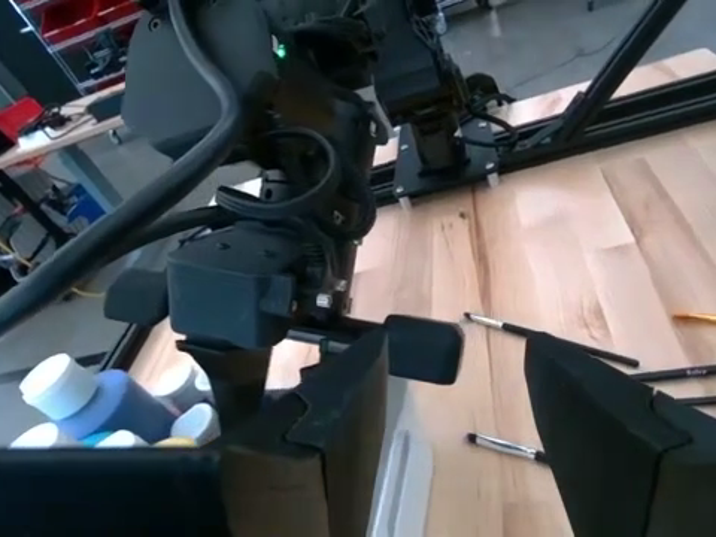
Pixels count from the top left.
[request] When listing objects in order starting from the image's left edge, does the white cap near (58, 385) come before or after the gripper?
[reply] Before.
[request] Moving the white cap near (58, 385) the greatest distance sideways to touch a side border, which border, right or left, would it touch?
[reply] Right.
